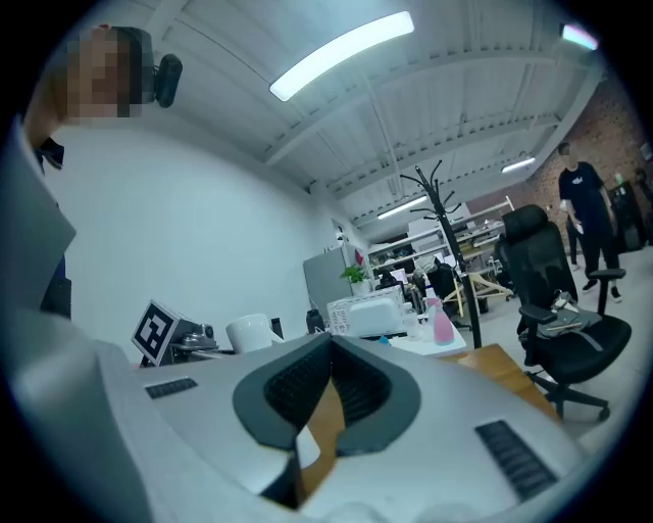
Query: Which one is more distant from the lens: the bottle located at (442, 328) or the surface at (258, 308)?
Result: surface at (258, 308)
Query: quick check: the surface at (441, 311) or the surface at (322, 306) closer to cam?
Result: surface at (441, 311)
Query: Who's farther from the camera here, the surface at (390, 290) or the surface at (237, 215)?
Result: surface at (237, 215)
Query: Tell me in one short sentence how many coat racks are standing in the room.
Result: There is one coat rack.
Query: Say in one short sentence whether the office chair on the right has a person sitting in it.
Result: No, nobody is sitting in the office chair.
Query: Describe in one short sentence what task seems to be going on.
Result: A gripper is being held over a wooden surface in a workshop or office, but the exact task isn't clear.
